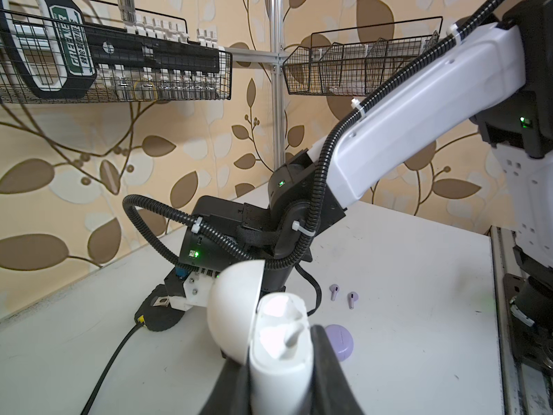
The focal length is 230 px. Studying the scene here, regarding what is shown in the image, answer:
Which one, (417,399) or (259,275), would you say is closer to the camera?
(259,275)

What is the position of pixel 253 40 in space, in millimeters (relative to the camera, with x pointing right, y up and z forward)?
(-73, 502, 746)

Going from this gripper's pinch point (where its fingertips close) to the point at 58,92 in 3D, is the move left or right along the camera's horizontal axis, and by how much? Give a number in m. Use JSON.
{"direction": "left", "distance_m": 0.301}

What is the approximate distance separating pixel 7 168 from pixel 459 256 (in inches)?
35.56

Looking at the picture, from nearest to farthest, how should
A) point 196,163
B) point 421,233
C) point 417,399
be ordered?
point 417,399 → point 421,233 → point 196,163

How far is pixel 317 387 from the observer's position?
6.8 centimetres

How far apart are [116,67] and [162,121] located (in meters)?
0.229

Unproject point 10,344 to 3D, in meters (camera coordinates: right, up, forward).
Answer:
(-0.430, -0.207, 0.385)

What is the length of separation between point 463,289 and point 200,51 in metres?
0.664

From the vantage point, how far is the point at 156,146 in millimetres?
594

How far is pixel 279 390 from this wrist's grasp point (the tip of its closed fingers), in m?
0.029

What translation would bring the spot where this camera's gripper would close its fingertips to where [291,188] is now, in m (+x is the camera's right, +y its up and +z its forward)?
(0.012, 0.067, 0.114)

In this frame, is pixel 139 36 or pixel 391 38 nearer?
pixel 139 36

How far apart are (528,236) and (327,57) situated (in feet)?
2.103

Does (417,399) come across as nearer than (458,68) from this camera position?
No

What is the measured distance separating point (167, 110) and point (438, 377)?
0.727m

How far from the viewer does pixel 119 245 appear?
580 millimetres

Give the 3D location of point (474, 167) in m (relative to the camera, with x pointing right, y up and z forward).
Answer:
(0.530, 0.098, 0.603)

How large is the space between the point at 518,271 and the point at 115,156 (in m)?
0.901

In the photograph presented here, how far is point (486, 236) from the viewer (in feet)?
1.891

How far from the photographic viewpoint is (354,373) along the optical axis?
0.323m

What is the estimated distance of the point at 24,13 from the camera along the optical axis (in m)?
0.268

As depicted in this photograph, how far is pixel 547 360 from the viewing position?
1.028 ft

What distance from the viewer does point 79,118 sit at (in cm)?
46.5

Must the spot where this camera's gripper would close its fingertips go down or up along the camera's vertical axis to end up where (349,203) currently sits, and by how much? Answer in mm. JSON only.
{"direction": "up", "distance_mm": 55}

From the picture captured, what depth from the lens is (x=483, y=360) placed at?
330mm

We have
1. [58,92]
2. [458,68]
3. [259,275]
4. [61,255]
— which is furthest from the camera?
[61,255]
